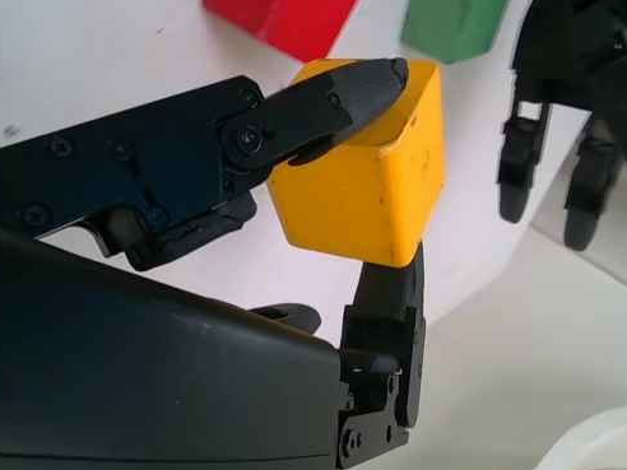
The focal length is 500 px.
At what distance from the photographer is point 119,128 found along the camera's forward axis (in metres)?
0.08

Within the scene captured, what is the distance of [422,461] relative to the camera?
92.9cm

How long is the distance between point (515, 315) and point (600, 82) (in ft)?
3.34

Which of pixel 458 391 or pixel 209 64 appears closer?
pixel 209 64

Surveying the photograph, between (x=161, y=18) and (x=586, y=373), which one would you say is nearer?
(x=161, y=18)

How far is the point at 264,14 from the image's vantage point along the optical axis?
0.21 meters

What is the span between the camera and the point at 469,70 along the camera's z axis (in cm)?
44.6

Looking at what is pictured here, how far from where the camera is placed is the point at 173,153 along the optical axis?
8.4cm

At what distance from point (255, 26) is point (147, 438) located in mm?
191

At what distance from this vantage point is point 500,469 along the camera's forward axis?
36.80 inches

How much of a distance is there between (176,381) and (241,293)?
1.164 ft

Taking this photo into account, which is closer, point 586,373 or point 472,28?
point 472,28

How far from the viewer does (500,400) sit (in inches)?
40.84

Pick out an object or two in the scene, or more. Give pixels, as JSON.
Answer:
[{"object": "yellow block", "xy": [370, 178]}]

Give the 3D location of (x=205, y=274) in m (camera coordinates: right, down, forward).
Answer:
(-0.080, 0.029, 0.368)

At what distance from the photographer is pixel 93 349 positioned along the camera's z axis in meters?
0.06

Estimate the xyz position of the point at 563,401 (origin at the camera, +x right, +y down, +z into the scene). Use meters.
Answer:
(0.516, 0.345, 1.051)

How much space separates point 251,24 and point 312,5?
29 millimetres
